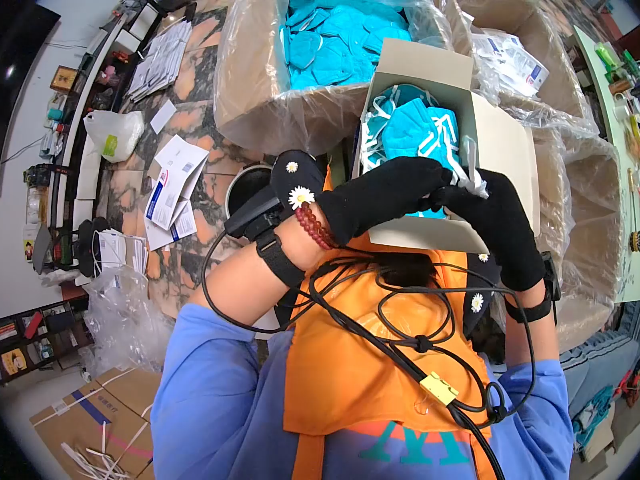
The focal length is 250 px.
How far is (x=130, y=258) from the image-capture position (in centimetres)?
101.6

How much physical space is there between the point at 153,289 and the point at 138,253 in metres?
0.216

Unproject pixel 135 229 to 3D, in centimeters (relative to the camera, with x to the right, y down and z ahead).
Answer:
(-107.0, -5.5, 112.4)

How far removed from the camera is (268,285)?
0.256 metres

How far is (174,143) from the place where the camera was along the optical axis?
99.6 centimetres

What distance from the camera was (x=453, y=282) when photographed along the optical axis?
0.411m

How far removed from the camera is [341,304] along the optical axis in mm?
341

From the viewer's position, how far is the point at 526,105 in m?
0.349

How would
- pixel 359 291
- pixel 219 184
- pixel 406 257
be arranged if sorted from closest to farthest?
pixel 359 291
pixel 406 257
pixel 219 184

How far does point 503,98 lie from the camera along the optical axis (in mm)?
367

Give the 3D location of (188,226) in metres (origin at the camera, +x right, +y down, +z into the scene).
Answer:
(-0.641, -0.061, 1.078)

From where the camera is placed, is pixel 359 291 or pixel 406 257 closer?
pixel 359 291

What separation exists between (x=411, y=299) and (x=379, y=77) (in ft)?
1.262

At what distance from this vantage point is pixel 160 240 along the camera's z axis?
107.6cm

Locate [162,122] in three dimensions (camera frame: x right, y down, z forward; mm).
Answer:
(-880, -637, 1038)

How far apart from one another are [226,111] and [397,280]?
54.8 centimetres

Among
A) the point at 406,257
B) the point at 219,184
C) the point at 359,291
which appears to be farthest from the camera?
the point at 219,184

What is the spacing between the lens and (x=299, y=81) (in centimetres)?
53.2

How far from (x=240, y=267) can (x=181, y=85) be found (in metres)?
1.368

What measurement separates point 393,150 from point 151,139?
1345mm

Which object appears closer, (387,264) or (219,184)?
(387,264)

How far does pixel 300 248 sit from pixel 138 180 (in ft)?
4.488
